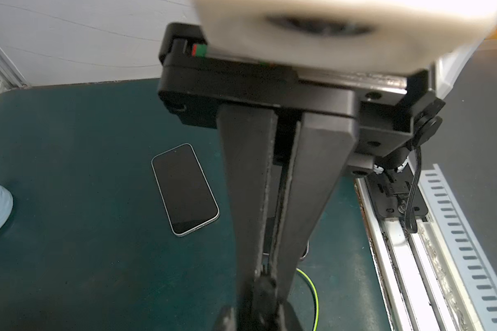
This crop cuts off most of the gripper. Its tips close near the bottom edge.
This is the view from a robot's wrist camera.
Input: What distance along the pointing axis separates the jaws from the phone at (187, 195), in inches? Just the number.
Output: 11.7
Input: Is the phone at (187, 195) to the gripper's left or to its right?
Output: left
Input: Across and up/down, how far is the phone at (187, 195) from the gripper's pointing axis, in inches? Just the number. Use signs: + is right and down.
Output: [-4.1, 5.7]
